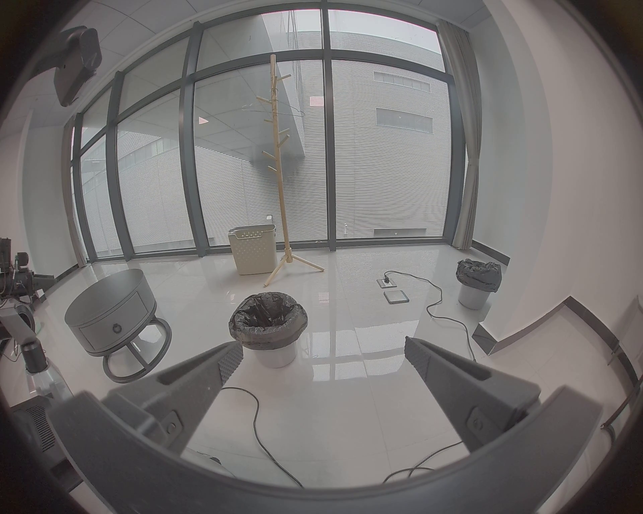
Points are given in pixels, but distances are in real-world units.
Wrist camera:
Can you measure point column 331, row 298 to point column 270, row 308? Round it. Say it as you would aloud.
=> Forty-seven centimetres
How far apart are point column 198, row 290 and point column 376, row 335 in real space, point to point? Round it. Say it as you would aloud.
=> One hundred twenty-six centimetres
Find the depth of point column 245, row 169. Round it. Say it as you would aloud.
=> One hundred fifty-seven centimetres
